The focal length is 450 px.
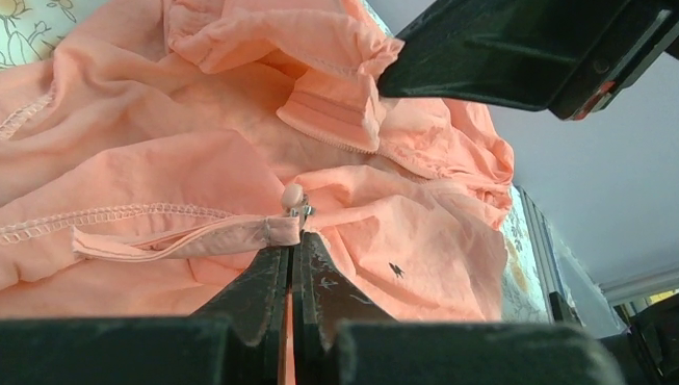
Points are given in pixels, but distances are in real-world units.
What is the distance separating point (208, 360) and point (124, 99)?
0.20m

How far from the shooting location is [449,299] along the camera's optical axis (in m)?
0.33

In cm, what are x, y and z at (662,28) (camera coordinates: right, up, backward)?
(11.6, 5.9, -16.8)

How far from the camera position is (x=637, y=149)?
2.291ft

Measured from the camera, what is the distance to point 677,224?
0.77m

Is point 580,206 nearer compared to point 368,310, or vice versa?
point 368,310

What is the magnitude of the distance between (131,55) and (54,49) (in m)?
0.03

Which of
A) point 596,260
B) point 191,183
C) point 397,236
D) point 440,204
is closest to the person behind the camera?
point 191,183

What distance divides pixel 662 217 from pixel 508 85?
74.0 cm

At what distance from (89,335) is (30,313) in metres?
0.13

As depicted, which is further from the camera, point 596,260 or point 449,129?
point 596,260

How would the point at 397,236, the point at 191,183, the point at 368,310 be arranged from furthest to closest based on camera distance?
1. the point at 397,236
2. the point at 191,183
3. the point at 368,310

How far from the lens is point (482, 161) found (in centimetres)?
58.9

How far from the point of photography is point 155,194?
183mm

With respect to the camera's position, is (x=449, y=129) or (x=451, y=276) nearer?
(x=451, y=276)

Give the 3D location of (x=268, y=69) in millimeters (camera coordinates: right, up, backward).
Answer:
(-47, 81, -291)

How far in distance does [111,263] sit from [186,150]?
6.0 centimetres

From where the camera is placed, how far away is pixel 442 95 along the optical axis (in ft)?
0.58

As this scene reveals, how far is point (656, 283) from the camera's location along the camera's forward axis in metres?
0.82

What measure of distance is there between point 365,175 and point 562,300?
429mm

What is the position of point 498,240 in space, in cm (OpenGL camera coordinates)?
(15.4, -4.7, -45.1)

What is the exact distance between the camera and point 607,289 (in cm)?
85.8

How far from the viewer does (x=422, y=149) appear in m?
0.44
